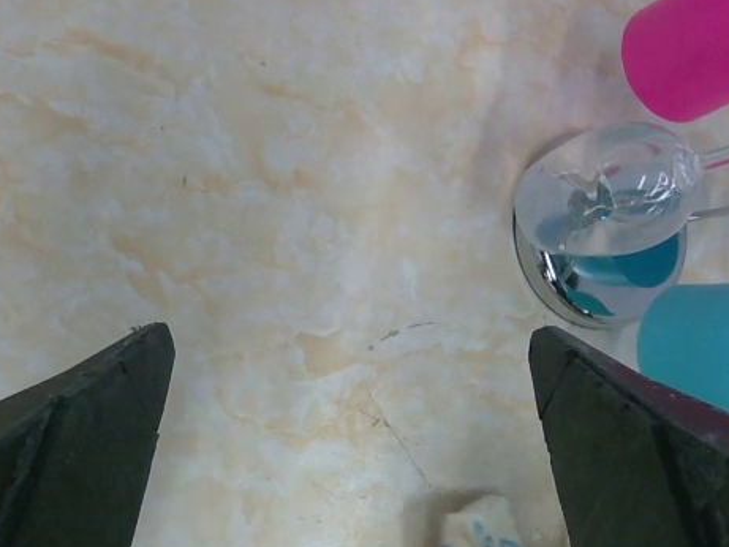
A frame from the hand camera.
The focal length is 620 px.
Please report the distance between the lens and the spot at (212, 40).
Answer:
That's 374 mm.
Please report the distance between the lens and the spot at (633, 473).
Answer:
That's 97 mm.
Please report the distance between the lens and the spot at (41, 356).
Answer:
That's 328 mm.
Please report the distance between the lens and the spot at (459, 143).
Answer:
That's 431 mm.
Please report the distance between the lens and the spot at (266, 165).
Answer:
That's 381 mm.
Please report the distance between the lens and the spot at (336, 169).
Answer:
That's 397 mm.
